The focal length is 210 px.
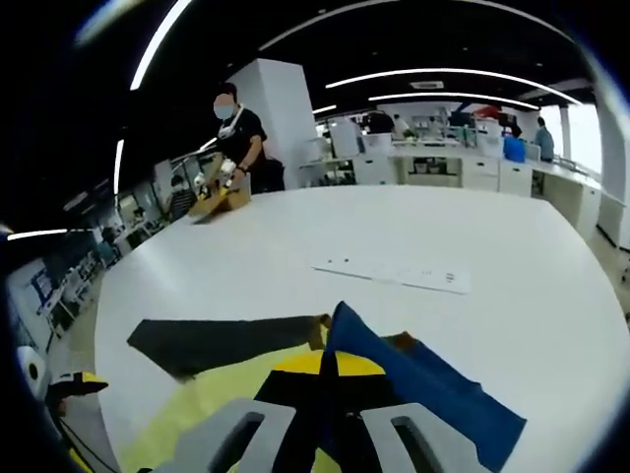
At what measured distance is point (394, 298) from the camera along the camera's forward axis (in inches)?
12.21

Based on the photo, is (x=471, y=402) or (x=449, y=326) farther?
(x=449, y=326)

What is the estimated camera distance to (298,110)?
8.328 feet

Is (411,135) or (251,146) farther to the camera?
(411,135)

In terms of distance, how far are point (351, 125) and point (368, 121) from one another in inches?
91.05

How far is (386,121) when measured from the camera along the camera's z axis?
363.4 centimetres

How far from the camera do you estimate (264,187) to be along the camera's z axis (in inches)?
54.95

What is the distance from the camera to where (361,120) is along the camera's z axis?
4023mm

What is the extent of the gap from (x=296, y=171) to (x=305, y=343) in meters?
2.707

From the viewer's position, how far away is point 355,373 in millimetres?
82

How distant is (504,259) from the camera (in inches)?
12.06

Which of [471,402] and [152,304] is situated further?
[152,304]

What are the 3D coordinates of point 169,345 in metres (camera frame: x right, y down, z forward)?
(-0.297, 0.173, 0.290)

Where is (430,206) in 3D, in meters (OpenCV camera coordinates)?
(0.329, -0.151, 0.582)

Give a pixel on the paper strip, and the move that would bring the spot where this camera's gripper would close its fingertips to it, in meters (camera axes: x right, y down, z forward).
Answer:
[394, 273], offset (0.113, -0.022, 0.234)

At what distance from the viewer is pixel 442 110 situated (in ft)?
14.010

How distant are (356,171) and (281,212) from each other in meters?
1.610

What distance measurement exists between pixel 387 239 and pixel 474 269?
211 millimetres
